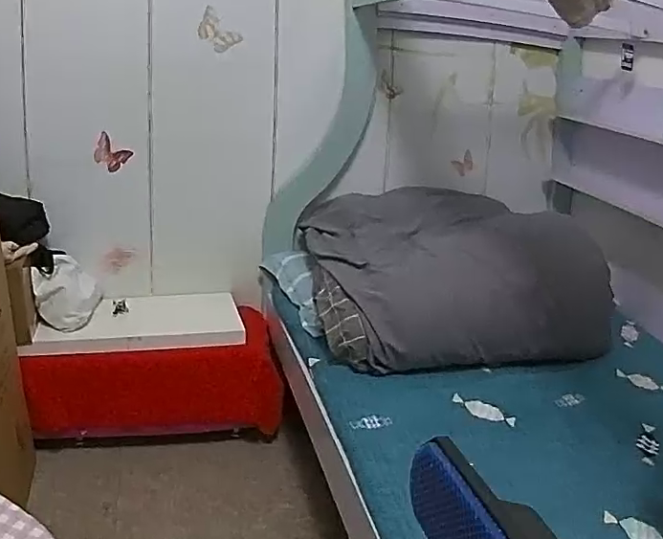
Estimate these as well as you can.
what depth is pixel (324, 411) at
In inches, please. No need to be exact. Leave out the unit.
55
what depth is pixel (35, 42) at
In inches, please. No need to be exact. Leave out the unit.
61
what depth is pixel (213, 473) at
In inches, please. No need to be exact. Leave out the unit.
67
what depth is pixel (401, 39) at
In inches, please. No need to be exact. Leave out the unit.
75
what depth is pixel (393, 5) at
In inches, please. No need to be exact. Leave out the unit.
73
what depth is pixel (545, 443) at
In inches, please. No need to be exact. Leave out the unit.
49
